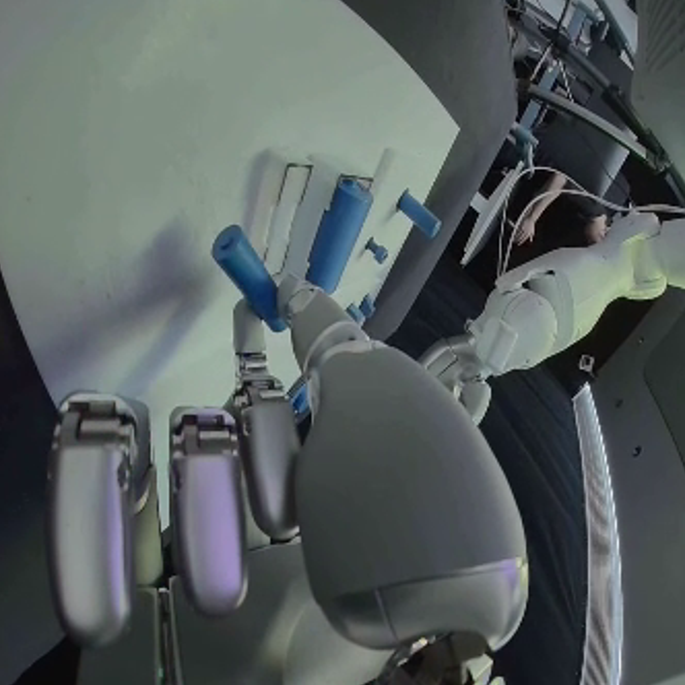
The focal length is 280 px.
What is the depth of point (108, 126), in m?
0.061
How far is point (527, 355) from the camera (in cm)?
30.4
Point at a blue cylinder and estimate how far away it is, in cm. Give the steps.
Location: (339, 227)
Endpoints: (318, 225), (356, 241)
Size in pixels = sqrt((356 - 318)**2 + (241 - 225)**2) = 41 px
Real size ~ 2.4 cm
Distance from the camera = focal length * real size / size in pixels = 280 * 2.4 / 41 = 16.4 cm
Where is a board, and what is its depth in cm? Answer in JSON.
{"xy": [110, 114], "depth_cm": 5.9}
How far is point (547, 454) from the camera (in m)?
1.335
